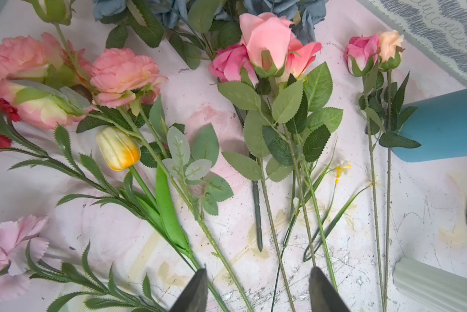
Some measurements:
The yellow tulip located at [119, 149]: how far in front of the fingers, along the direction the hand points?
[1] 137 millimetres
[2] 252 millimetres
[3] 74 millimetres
1
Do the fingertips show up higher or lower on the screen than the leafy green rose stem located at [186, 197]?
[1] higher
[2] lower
2
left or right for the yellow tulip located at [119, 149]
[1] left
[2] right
1
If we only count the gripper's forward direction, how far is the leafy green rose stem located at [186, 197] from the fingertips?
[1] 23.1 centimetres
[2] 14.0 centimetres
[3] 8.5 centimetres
2
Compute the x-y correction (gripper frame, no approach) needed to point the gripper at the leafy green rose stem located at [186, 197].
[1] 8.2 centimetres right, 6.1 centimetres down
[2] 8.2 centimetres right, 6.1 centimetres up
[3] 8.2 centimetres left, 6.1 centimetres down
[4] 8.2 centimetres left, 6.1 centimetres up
3
